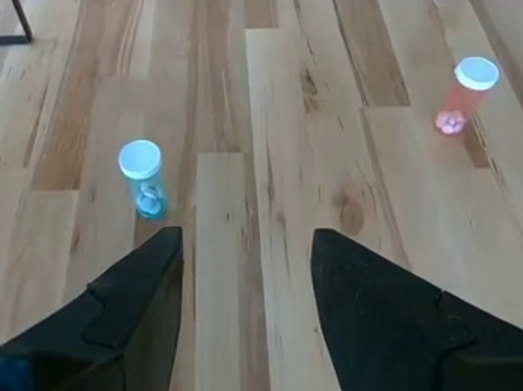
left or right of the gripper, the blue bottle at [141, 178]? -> left
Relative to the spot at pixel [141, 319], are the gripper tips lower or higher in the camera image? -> higher
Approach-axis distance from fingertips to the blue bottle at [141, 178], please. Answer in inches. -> ~7.4 in
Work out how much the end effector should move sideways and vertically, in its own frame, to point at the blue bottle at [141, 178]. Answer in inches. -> left 2.2 in, down 2.2 in
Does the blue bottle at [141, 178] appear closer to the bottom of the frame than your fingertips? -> no
